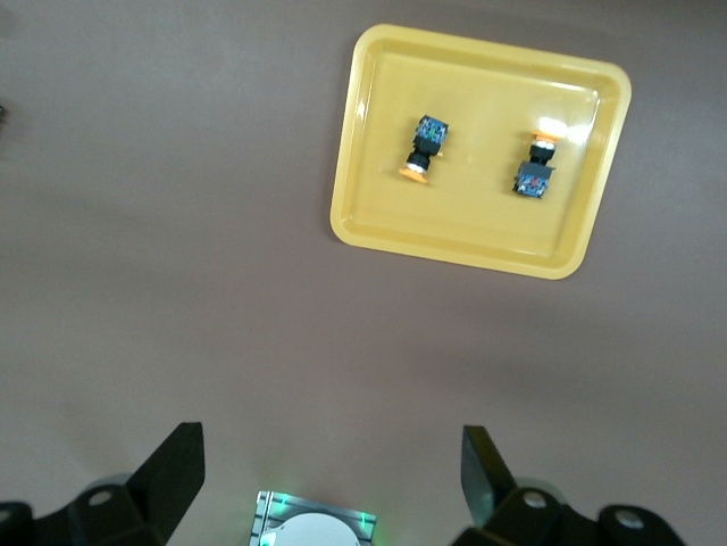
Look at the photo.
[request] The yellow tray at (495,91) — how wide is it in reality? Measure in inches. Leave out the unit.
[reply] 13.1
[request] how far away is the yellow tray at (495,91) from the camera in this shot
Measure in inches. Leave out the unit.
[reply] 21.6
